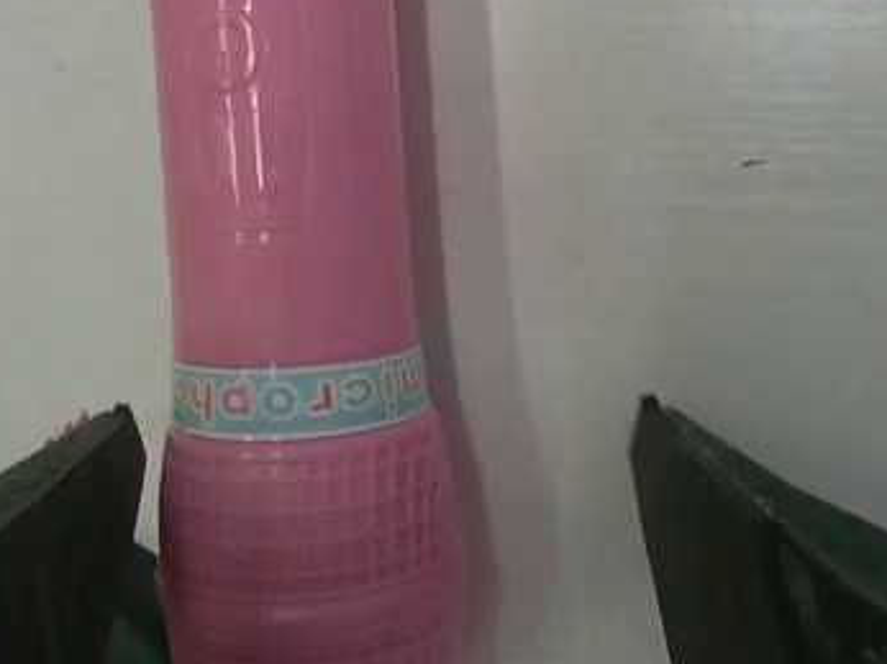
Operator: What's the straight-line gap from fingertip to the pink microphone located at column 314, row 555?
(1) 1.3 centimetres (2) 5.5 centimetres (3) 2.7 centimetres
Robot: 3
